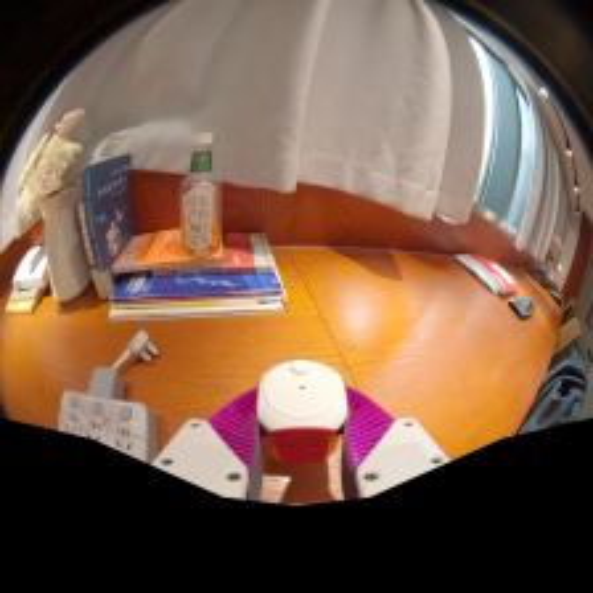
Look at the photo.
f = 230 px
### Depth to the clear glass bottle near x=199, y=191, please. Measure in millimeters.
295 mm.

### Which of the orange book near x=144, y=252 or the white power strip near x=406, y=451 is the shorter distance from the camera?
The white power strip.

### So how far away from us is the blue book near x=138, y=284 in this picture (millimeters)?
320 mm.

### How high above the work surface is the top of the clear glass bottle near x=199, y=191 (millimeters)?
237 mm.

